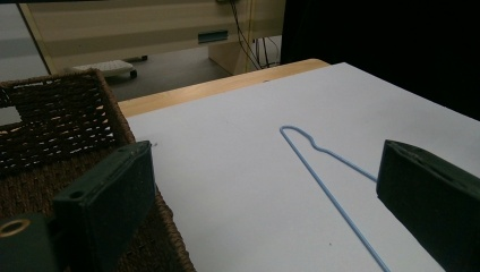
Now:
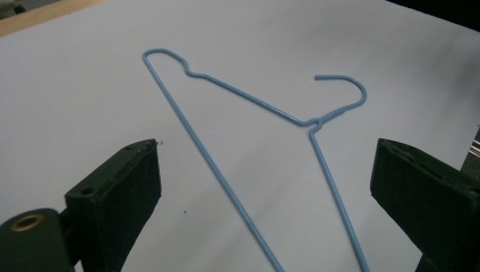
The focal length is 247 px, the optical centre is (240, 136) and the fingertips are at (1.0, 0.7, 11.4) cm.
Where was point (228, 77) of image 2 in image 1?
[344, 154]
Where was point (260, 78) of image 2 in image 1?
[369, 159]
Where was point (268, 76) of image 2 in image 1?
[375, 158]
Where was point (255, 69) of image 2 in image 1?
[364, 152]
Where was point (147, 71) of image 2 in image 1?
[285, 141]
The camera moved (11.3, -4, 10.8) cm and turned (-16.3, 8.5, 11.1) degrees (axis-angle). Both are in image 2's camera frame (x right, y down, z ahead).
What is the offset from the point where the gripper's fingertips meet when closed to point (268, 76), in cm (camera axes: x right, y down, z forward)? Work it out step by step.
Same point in image 1: (375, 158)
Lens distortion: small
Without the rotation = (375, 158) rotated by (16.3, -8.5, -11.1) degrees = (329, 66)
Disparity in x = 329 − 268 = 61 px
Pixels from centre = 329 − 240 = 89 px
Depth = (focal length × move right − pixels from centre × move ahead) ÷ disparity = (247 × 11.3 − 89 × 10.8) ÷ 61 = (2791.1 − 961.2) ÷ 61 = 1829.9 ÷ 61 = 30.0 cm
Right of the camera = (x − centre x) × depth ÷ focal length = (268 − 240) × 30.0 ÷ 247 = 3.4 cm
Down from the camera = (y − centre y) × depth ÷ focal length = (76 − 136) × 30.0 ÷ 247 = -7.3 cm
From the fingertips = (right, down, depth) − fingertips = (3.4, -7.3, 30.0) − (1.0, 0.7, 11.4) = (2.4, -8.0, 18.6) cm
Between the fingers? no
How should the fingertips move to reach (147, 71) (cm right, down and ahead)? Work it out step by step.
Same point in image 1: (285, 141)
Lens distortion: small
Without the rotation = (285, 141) rotated by (16.3, -8.5, -11.1) degrees = (242, 64)
Disparity in x = 242 − 147 = 95 px
Pixels from centre = 242 − 240 = 2 px
Depth = (focal length × move right − pixels from centre × move ahead) ÷ disparity = (247 × 11.3 − 2 × 10.8) ÷ 95 = (2791.1 − 21.6) ÷ 95 = 2769.5 ÷ 95 = 29.2 cm
Right of the camera = (x − centre x) × depth ÷ focal length = (147 − 240) × 29.2 ÷ 247 = -11.0 cm
Down from the camera = (y − centre y) × depth ÷ focal length = (71 − 136) × 29.2 ÷ 247 = -7.7 cm
From the fingertips = (right, down, depth) − fingertips = (-11.0, -7.7, 29.2) − (1.0, 0.7, 11.4) = (-12.0, -8.4, 17.8) cm
Between the fingers? no
